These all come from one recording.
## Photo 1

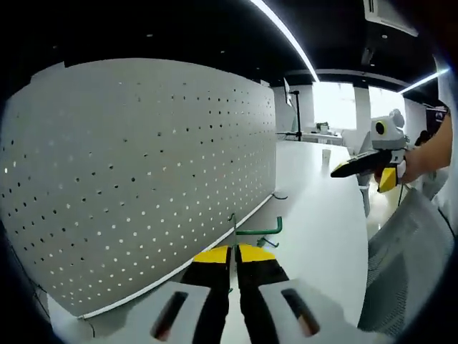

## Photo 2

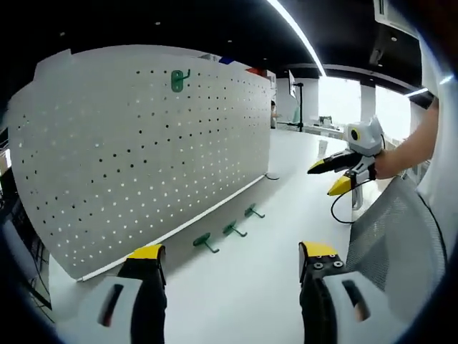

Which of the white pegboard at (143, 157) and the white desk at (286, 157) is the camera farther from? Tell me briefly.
The white desk is farther.
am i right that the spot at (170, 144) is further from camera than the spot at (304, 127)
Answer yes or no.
No
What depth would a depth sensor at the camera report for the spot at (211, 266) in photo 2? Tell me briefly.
I'd say 240 millimeters.
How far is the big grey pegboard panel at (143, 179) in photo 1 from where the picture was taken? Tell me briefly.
It's about 184 millimeters away.
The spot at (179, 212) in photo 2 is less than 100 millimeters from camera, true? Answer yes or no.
No
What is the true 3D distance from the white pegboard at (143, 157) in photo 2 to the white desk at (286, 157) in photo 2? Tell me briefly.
The distance is about 747 millimeters.
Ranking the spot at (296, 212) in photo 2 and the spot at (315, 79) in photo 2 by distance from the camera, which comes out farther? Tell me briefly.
The spot at (315, 79) in photo 2 is further away.
